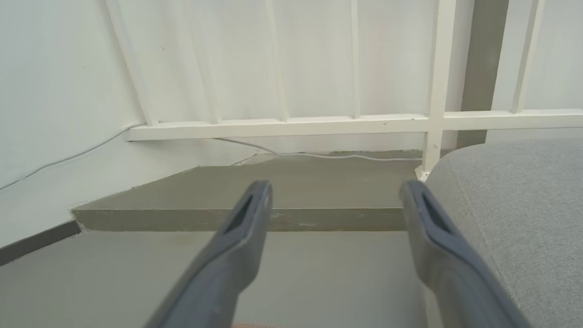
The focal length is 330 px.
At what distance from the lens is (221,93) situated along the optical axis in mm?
1083

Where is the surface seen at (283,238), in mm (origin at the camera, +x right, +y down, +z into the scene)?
(-17, 191, 849)

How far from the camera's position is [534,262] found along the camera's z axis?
0.907 feet

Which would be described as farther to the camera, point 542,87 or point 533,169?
point 542,87

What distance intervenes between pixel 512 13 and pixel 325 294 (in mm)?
870

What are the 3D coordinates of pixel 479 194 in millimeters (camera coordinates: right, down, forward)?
(237, 38, 389)

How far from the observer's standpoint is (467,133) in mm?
964

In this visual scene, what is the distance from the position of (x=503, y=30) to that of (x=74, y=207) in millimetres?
1299

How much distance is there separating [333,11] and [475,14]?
40.2 cm

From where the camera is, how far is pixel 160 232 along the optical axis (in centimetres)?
94.4

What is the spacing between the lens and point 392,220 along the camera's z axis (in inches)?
31.46

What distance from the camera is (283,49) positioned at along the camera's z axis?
101.2 centimetres

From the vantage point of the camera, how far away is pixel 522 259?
286mm

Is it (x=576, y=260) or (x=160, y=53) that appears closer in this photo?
(x=576, y=260)

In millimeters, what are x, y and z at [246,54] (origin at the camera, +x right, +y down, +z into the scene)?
(-137, -344, 1041)

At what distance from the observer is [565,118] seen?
2.398ft

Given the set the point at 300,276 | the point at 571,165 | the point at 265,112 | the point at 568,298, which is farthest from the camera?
the point at 265,112

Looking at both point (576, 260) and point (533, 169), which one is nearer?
point (576, 260)

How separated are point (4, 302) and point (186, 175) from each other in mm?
526

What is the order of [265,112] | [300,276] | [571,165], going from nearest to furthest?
1. [571,165]
2. [300,276]
3. [265,112]

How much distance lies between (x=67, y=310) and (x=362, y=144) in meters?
0.886

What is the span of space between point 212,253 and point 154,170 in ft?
3.473

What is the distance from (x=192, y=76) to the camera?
1018 mm
